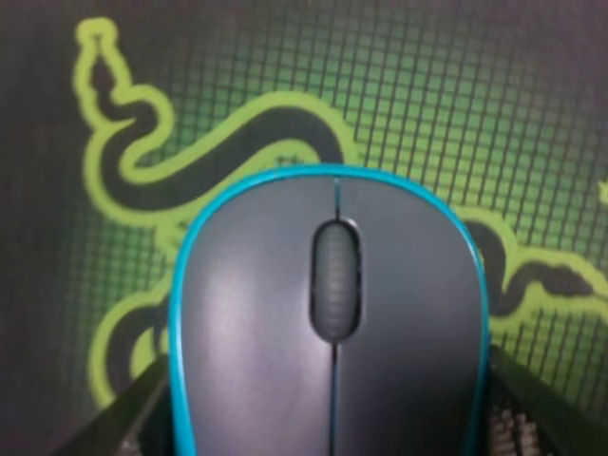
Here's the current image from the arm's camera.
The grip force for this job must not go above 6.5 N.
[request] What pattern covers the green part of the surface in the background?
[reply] A grid of small squares
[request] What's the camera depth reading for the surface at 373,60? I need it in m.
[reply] 0.136 metres.
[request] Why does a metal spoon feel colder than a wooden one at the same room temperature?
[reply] Metal conducts heat away from your hand faster than wood does.
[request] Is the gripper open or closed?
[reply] The gripper is open, with its fingers wide apart.
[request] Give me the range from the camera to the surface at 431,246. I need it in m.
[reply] 0.106 metres.
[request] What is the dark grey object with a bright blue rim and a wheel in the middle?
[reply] Mouse
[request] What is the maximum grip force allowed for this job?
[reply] The maximum grip force allowed is 6.5 N.
